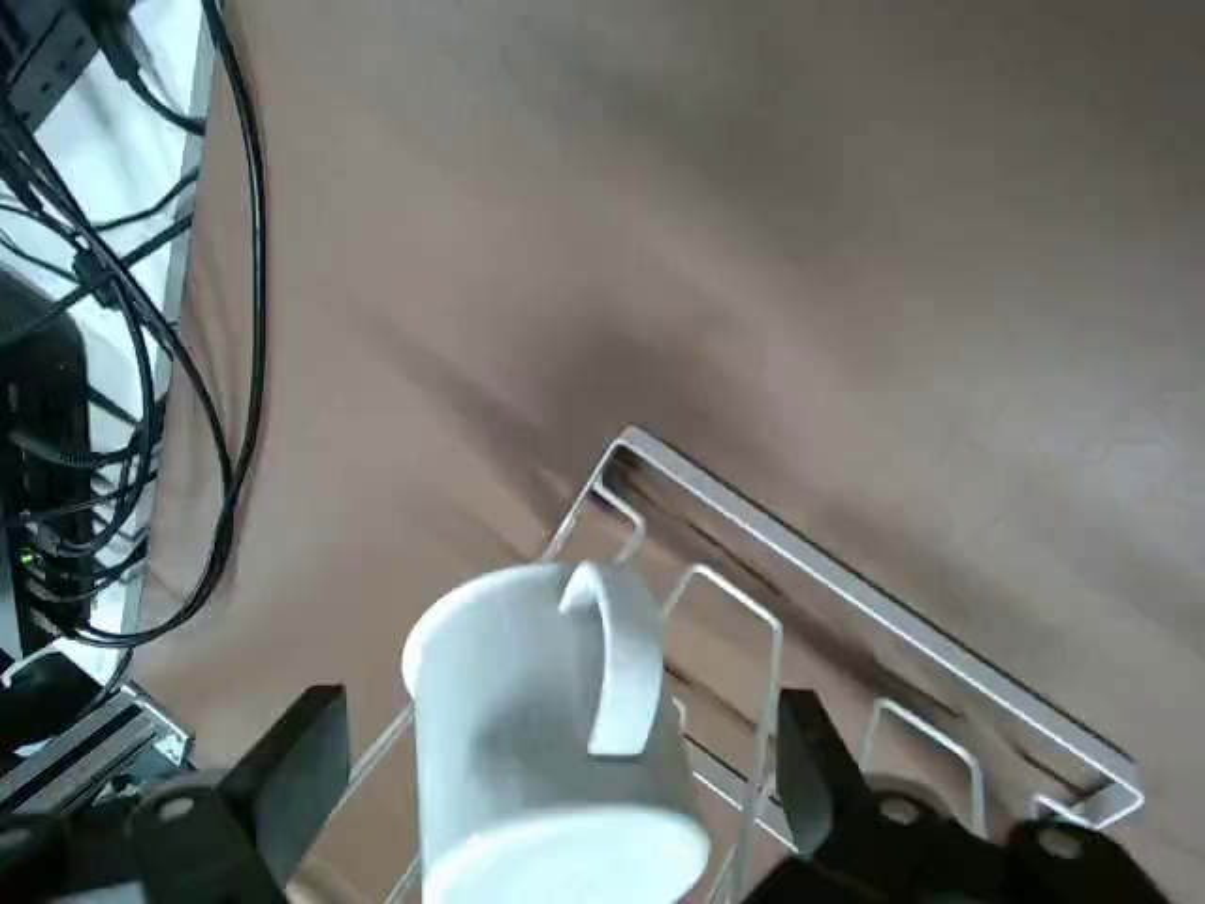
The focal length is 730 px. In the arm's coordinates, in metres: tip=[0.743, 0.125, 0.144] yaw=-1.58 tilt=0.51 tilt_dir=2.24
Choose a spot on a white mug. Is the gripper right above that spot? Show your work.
White mug: pixel (556, 746)
Going straight down, the gripper lands at: (567, 698)
Offset right in the picture ≈ 0.003 m
Offset up in the picture ≈ -0.004 m
Picture right, in the arm's axes = (cos(yaw), sin(yaw)) = (cos(-1.58), sin(-1.58)) = (-0.009, -1.000)
Picture up, in the arm's axes = (-sin(yaw), cos(yaw)) = (1.000, -0.009)
Move = offset right * picture right + offset up * picture up = 0.003 * (-0.009, -1.000) + (-0.004) * (1.000, -0.009) = (-0.004, -0.003) m
New position = tip + move = (0.743, 0.125) + (-0.004, -0.003) = (0.739, 0.122) m
Length of the move = sqrt((-0.004)^2 + (-0.003)^2) = 0.005 m
Lined up (within 0.02 m)? 0.005 < 0.02, so yes
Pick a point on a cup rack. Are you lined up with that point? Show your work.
Cup rack: pixel (887, 611)
Going straight down, the gripper lands at: (567, 698)
Offset right in the picture ≈ 0.060 m
Offset up in the picture ≈ -0.052 m, ignoring height (the point only appears above the landing spot because of the viewpoint)
Picture right, in the arm's axes = (cos(yaw), sin(yaw)) = (cos(-1.58), sin(-1.58)) = (-0.009, -1.000)
Picture up, in the arm's axes = (-sin(yaw), cos(yaw)) = (1.000, -0.009)
Move = offset right * picture right + offset up * picture up = 0.060 * (-0.009, -1.000) + (-0.052) * (1.000, -0.009) = (-0.053, -0.060) m
New position = tip + move = (0.743, 0.125) + (-0.053, -0.060) = (0.690, 0.065) m
Length of the move = sqrt((-0.053)^2 + (-0.060)^2) = 0.080 m
Lined up (within 0.02 m)? 0.080 >= 0.02, so no
